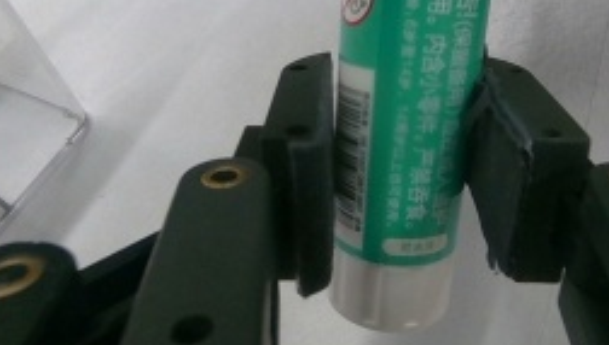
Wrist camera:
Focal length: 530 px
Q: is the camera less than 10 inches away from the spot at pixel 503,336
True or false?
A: true
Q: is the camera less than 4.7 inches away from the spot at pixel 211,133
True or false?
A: false
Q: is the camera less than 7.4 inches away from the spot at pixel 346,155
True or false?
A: true
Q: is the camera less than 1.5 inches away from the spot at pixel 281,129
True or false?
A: false
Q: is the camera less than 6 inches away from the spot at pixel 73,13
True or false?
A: false
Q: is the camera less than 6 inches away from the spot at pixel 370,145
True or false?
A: true
